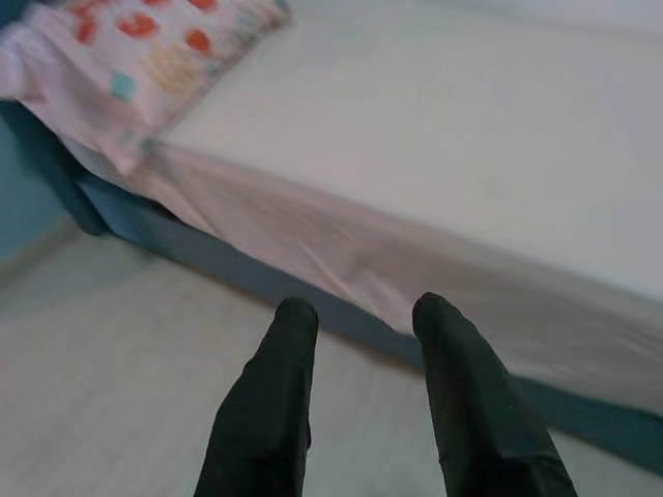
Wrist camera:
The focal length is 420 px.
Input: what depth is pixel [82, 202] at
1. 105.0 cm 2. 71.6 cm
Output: 1
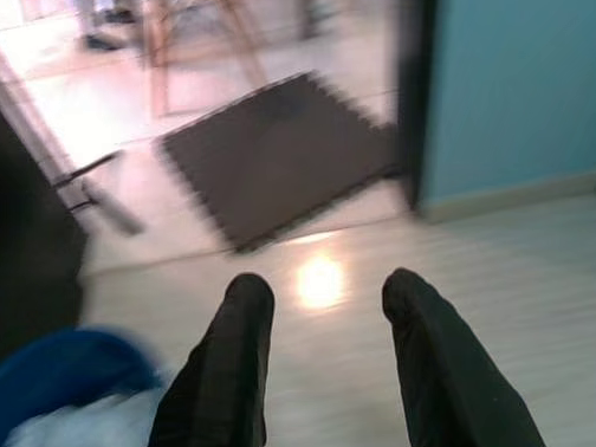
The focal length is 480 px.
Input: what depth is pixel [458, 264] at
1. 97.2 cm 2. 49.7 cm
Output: 1
